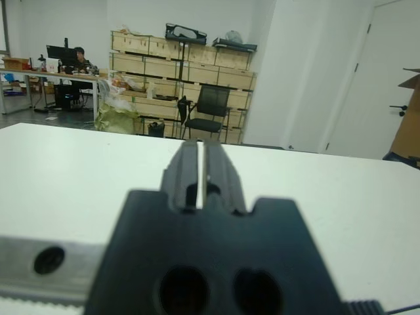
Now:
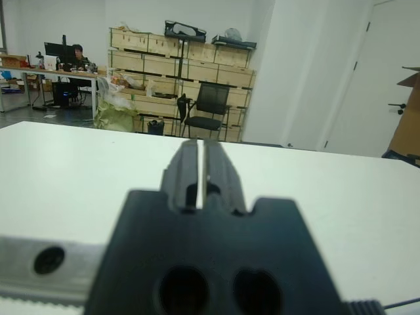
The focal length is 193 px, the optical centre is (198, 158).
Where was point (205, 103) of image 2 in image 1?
[206, 105]
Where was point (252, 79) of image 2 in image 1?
[253, 81]
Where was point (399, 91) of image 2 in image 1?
[401, 93]
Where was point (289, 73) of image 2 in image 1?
[289, 75]
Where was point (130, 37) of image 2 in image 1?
[131, 40]
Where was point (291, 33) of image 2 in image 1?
[291, 35]
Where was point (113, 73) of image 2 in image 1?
[114, 76]
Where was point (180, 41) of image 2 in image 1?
[181, 44]
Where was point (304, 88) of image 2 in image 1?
[304, 90]
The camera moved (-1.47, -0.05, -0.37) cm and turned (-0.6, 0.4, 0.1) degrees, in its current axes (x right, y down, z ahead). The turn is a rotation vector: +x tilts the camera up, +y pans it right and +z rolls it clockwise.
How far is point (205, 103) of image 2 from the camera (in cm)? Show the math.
In image 1: (206, 105)
Lens distortion: small
Without the rotation = (206, 105) rotated by (0.6, -0.4, -0.1) degrees = (205, 103)
Disparity in x = 205 - 205 = 0 px, too small to triangulate
Estimated depth ≈ 247.1 cm
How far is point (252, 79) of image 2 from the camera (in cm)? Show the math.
In image 1: (253, 81)
Lens distortion: small
Without the rotation = (253, 81) rotated by (0.6, -0.4, -0.1) degrees = (252, 79)
Disparity in x = 252 - 252 = 0 px, too small to triangulate
Estimated depth ≈ 272.1 cm
